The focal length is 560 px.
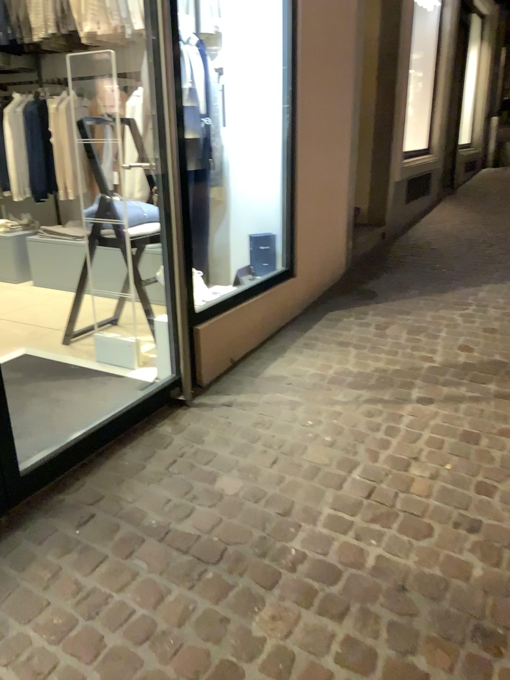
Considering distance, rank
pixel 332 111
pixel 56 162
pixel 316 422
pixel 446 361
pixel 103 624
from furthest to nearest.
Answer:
1. pixel 56 162
2. pixel 332 111
3. pixel 446 361
4. pixel 316 422
5. pixel 103 624

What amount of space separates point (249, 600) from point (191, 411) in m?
1.07

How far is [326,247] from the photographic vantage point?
13.4 ft

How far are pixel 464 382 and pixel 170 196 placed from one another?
1.66m

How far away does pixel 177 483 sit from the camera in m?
2.04

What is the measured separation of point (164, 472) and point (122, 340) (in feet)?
4.30

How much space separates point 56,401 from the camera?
2682 mm

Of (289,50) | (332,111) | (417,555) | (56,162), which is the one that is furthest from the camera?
(56,162)

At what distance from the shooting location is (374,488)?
2.02 metres

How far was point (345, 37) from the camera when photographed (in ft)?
12.7

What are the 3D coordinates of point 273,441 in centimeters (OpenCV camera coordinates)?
(8, 45, 232)

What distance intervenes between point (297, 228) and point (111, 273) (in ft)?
6.27

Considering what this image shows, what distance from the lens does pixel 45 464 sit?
1.97 metres

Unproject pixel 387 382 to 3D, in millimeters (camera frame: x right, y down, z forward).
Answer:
(662, 247, 2783)

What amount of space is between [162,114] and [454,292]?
2.57 m

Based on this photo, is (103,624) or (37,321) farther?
(37,321)

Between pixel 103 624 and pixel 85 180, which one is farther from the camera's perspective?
pixel 85 180

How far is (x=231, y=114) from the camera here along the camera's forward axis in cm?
351

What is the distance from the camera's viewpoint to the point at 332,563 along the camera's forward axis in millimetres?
1696

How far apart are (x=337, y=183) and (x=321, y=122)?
551 mm

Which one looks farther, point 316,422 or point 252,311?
point 252,311

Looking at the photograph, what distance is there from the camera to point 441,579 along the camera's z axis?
64.6 inches

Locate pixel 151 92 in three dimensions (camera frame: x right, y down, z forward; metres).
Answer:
(-0.41, -0.96, 2.26)
